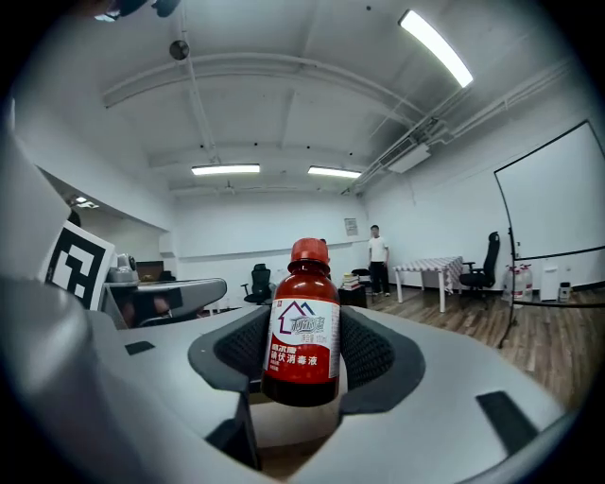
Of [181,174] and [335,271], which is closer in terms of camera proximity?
[181,174]

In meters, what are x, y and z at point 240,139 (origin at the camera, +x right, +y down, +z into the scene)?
(-1.268, -1.980, 2.476)

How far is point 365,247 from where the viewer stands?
486.8 centimetres

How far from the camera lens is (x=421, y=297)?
101.04 inches

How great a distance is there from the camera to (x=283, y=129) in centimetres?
242.8

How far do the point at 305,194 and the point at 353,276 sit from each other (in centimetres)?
297.8

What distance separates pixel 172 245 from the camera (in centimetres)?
312.4

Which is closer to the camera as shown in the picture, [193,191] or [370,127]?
[370,127]

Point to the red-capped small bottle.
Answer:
(302,325)

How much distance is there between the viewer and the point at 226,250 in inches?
144.54

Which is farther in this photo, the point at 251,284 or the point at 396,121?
the point at 251,284

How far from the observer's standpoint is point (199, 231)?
11.583 ft

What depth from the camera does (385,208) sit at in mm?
4137

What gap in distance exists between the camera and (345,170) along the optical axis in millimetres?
3019

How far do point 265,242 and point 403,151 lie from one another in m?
4.03

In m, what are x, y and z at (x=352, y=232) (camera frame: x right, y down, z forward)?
(1.701, -0.150, 4.802)

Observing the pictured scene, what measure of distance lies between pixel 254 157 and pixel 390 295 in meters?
4.75

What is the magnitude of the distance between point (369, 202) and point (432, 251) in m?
2.66
